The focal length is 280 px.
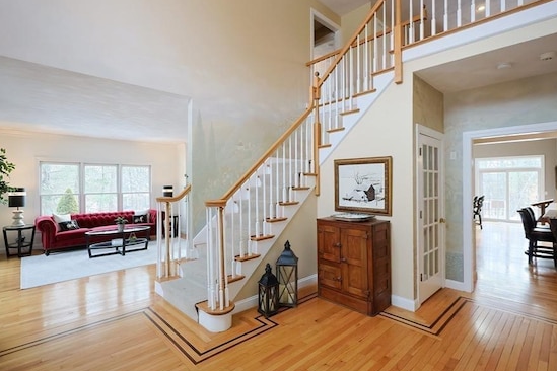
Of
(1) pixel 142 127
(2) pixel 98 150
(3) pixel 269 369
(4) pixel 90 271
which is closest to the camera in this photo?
(3) pixel 269 369

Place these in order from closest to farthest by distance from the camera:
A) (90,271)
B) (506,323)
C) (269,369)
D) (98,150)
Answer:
(269,369)
(506,323)
(90,271)
(98,150)

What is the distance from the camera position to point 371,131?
3.54 m

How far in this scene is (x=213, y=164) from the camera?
421 cm

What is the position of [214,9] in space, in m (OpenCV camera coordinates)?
(-0.96, -2.64, 4.15)

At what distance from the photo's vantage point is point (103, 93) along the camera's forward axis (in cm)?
375

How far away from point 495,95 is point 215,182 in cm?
400

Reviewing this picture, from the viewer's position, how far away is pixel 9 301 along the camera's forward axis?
3.79 m

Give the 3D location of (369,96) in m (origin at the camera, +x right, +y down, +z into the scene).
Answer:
(1.17, -1.14, 3.52)

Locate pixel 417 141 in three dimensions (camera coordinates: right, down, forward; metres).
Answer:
(1.65, -0.53, 3.27)

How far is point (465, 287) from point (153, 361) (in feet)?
12.8

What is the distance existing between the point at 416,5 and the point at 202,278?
6.76 meters

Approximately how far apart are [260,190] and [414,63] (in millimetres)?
2574

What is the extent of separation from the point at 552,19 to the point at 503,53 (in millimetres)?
402

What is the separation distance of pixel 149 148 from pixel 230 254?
665 centimetres

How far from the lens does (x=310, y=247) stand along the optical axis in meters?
4.13

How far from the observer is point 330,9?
6.16 metres

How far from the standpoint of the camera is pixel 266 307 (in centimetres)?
318

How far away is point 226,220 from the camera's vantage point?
12.7ft

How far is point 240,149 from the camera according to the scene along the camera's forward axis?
4545 mm

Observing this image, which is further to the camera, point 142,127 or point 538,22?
point 142,127

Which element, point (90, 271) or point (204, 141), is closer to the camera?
point (204, 141)

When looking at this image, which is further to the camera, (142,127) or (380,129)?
(142,127)
